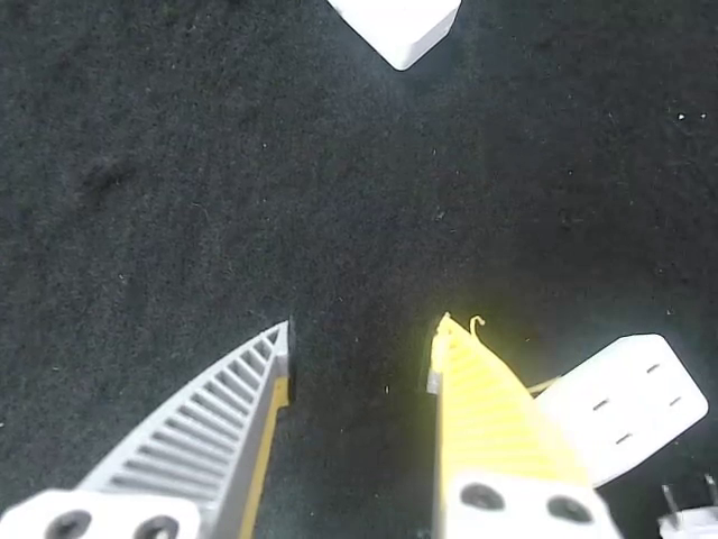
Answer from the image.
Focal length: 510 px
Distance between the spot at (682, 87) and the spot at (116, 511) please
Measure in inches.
9.2 inches
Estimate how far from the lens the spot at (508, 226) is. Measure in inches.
7.1 inches
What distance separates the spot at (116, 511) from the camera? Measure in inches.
2.6 inches
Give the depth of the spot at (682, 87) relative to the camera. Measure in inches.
7.9 inches
